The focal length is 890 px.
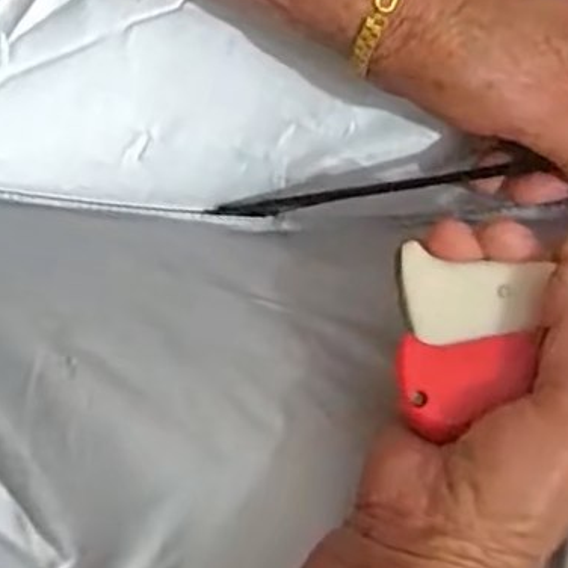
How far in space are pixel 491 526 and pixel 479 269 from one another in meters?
0.082

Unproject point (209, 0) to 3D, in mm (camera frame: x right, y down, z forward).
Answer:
(-30, -114, 356)

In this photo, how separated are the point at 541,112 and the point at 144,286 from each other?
166 millimetres

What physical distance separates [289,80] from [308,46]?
16mm

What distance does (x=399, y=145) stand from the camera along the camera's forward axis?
1.202 ft

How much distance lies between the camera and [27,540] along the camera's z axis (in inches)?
11.89

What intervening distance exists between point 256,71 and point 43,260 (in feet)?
0.373

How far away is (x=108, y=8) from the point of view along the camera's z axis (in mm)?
354

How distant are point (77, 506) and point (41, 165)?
0.454 feet

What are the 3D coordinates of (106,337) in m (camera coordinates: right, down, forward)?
(-0.067, 0.020, 0.342)

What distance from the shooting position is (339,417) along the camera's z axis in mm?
333

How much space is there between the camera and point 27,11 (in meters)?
0.352

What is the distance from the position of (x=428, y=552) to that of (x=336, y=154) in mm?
172

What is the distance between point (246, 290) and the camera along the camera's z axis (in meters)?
0.359

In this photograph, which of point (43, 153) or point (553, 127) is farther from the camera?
point (43, 153)

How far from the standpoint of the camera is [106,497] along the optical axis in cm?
31.1

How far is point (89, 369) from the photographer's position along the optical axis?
331 millimetres

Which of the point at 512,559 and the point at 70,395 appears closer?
the point at 512,559

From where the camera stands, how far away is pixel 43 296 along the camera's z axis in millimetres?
346

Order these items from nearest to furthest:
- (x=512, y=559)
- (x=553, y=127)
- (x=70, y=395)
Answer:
(x=512, y=559), (x=553, y=127), (x=70, y=395)

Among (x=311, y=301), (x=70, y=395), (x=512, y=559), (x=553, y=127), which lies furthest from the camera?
(x=311, y=301)

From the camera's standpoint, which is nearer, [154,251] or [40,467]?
[40,467]

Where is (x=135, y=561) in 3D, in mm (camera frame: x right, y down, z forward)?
(-49, 91, 304)
